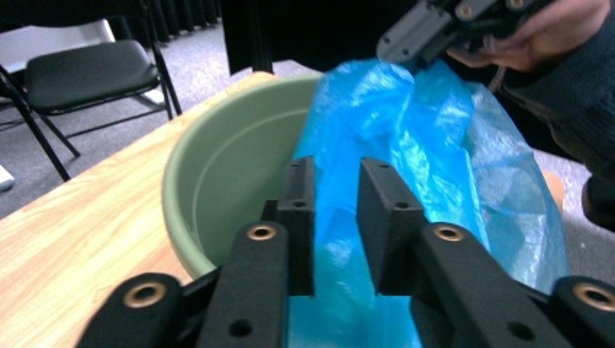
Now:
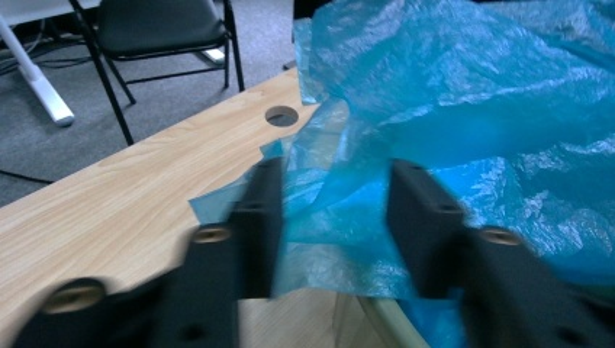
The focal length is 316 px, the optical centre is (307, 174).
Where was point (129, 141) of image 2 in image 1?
hidden
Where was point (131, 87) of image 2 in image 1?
[73, 141]
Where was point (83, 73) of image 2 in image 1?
[20, 134]
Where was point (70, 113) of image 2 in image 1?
[9, 176]
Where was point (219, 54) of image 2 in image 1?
[160, 96]
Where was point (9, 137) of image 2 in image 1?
out of view
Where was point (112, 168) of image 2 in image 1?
[36, 212]
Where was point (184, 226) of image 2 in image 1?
[109, 250]
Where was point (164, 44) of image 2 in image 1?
[97, 93]
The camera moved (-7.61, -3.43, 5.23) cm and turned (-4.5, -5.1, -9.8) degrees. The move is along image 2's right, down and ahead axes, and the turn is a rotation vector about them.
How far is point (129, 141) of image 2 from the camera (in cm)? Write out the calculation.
In image 1: hidden, so can't triangulate
Estimated depth ≈ 108.5 cm
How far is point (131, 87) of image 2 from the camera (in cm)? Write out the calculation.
In image 1: (73, 141)
Lens distortion: small
With the camera's turn undone = (73, 141) rotated by (4.5, 5.1, 9.8) degrees = (121, 83)
Parallax in x = 121 − 131 = -10 px
Pixels from centre = 121 − 307 = -186 px
Depth = (focal length × move right − pixels from centre × move ahead) / parallax = (316 × (-7.61) − (-186) × 5.23) / (-10) = (-2404.76 − (-972.78)) / (-10) = -1431.98 / (-10) = 143.2 cm
